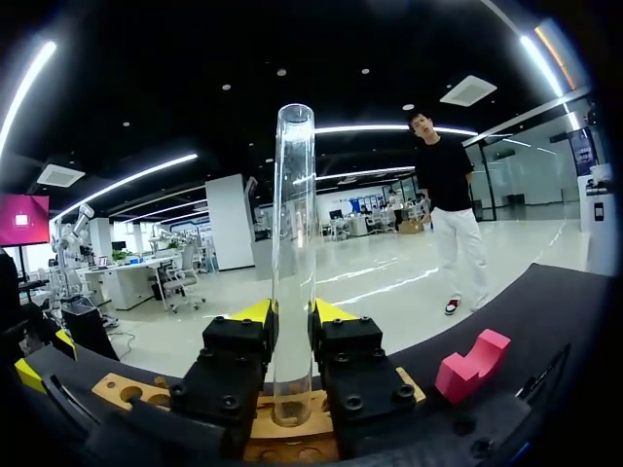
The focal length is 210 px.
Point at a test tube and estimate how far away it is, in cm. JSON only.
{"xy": [295, 229], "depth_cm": 10.3}
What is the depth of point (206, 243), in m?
5.009
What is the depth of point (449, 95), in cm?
242.3
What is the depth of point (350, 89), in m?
2.636
